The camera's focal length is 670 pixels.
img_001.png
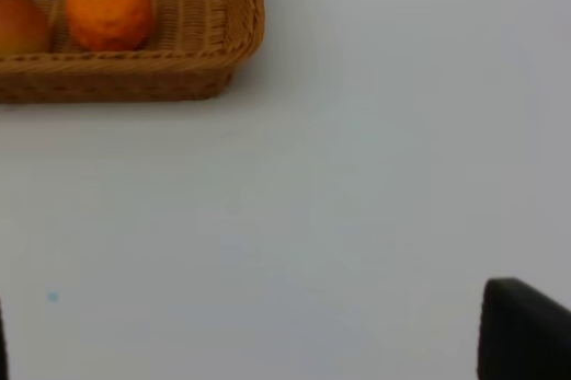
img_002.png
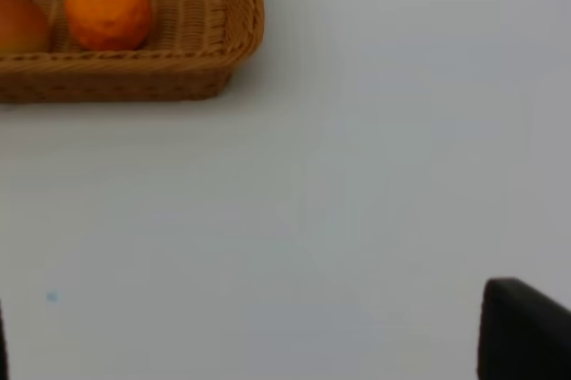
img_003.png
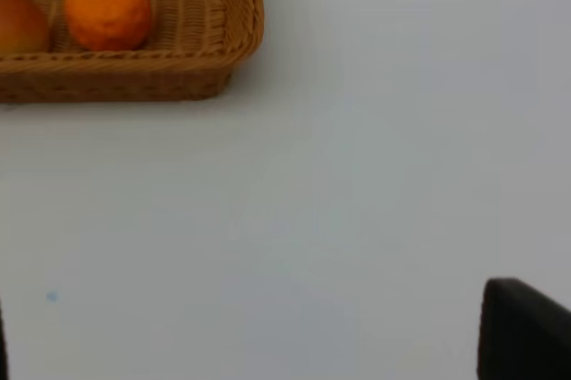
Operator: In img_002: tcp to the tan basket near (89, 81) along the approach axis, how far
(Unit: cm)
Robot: Approx. 41.4 cm
